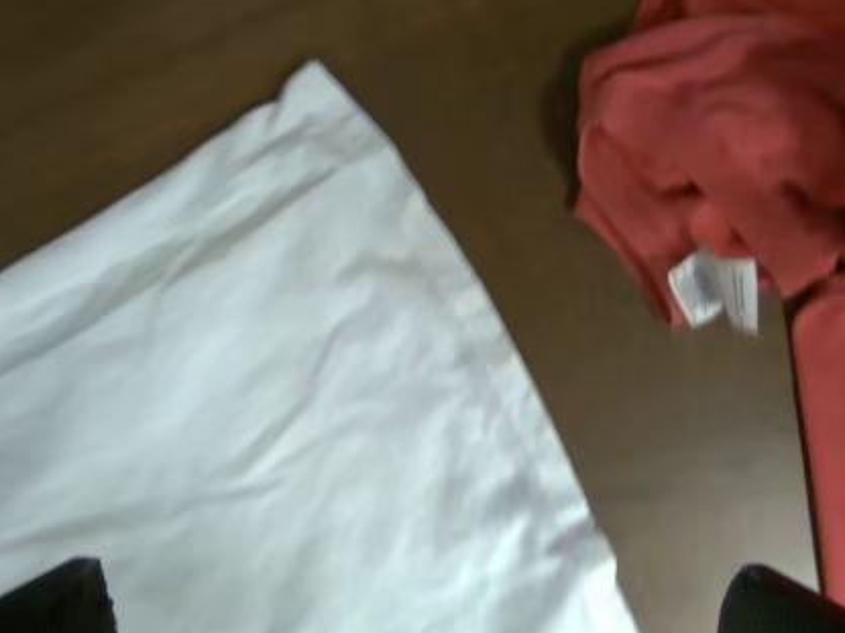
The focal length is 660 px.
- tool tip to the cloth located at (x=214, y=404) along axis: 249 mm
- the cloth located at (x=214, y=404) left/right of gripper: left
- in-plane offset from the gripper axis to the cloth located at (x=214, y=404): 113 mm left, then 106 mm down
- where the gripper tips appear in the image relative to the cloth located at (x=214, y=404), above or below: below
